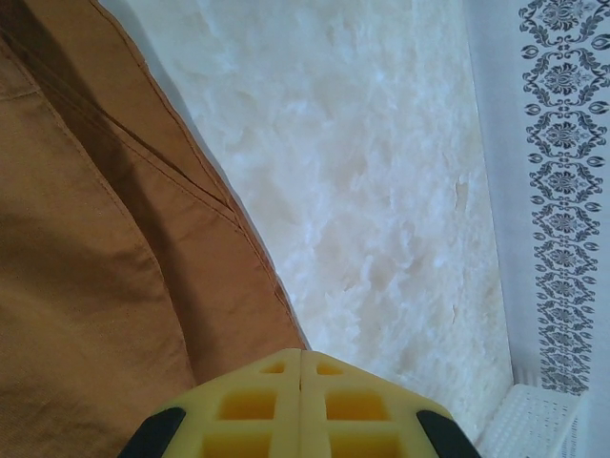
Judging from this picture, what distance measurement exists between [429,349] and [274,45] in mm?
379

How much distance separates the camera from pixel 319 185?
0.920 ft

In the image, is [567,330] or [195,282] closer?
[195,282]

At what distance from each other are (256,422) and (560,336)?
0.675 m

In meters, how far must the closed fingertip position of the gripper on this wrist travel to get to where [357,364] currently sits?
0.291

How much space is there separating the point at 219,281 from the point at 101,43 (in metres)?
0.140

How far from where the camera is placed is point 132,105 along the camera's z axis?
18.4 cm

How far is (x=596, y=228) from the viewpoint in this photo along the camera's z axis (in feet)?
1.390

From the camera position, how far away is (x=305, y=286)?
0.966 ft

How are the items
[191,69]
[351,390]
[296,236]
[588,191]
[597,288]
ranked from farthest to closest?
[597,288], [588,191], [296,236], [191,69], [351,390]

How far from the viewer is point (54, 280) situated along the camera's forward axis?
0.181 meters

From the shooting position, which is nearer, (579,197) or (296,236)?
(296,236)

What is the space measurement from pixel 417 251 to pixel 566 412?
45.5 centimetres

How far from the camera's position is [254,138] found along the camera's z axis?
238mm

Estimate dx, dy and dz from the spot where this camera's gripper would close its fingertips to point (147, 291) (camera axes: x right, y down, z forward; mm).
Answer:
(-85, -1, 115)

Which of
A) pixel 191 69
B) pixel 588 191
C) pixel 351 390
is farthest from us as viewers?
pixel 588 191

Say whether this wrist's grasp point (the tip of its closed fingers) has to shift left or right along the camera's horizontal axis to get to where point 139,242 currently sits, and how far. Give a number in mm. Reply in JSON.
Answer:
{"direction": "left", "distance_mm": 86}

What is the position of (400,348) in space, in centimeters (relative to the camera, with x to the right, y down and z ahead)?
(11.1, 12.7, 40.8)

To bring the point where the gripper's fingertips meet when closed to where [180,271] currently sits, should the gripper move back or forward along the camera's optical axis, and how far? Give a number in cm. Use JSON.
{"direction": "forward", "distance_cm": 12.5}

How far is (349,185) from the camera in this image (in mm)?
300

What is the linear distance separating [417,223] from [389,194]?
0.061 meters

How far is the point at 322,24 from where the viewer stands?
0.821ft

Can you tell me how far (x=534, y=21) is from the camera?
0.334m

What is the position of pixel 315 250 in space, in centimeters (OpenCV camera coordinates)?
(1.3, 1.4, 29.3)

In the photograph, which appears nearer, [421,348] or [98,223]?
[98,223]

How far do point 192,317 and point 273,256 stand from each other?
0.230ft

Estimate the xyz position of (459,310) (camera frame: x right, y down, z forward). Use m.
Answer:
(0.208, 0.101, 0.481)
